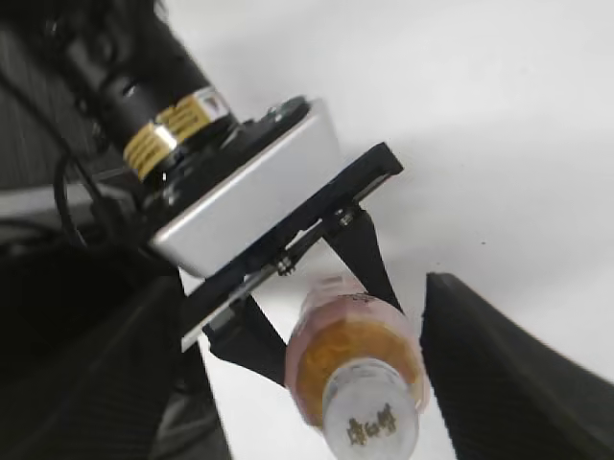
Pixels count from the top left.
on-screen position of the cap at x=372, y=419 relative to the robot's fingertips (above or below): below
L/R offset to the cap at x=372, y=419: 2.1cm to the right
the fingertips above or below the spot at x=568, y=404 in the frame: above
